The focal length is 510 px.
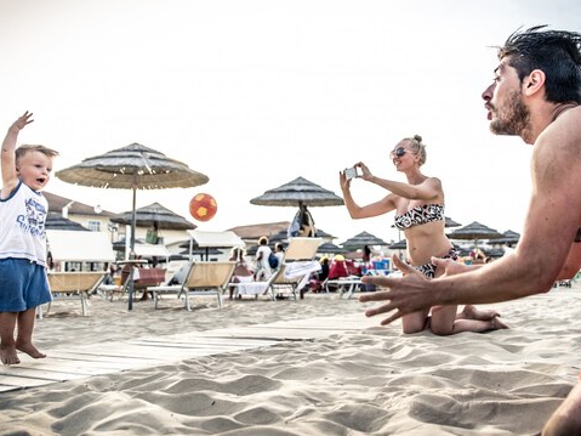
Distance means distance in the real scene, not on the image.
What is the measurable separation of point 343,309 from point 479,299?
787 centimetres

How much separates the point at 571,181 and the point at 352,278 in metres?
12.3

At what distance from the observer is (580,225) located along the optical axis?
1.66 metres

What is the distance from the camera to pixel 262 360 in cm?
331

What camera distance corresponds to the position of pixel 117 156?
9860mm

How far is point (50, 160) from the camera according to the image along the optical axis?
3.96 meters

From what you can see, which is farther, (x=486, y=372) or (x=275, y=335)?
(x=275, y=335)

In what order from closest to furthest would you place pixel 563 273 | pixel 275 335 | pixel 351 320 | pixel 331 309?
pixel 563 273
pixel 275 335
pixel 351 320
pixel 331 309

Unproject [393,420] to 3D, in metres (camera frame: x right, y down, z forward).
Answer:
(0.37, 0.72, 1.81)

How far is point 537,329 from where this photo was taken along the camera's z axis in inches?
176

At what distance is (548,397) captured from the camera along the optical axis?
6.44ft

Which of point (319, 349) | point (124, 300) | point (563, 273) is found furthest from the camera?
point (124, 300)

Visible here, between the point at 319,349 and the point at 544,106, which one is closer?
the point at 544,106

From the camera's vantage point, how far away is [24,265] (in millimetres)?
3678

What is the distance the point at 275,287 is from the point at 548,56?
536 inches

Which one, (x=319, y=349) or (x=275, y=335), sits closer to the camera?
(x=319, y=349)

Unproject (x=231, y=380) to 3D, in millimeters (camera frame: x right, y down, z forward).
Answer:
(-296, 813, 2561)

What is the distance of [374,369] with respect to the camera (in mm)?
2866

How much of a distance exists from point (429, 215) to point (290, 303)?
7487 millimetres

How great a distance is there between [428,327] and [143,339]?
2.53 meters

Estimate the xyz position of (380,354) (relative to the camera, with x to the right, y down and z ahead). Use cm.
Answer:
(60, 90, 337)

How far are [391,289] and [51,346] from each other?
13.4ft

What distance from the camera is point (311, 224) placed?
45.2 ft
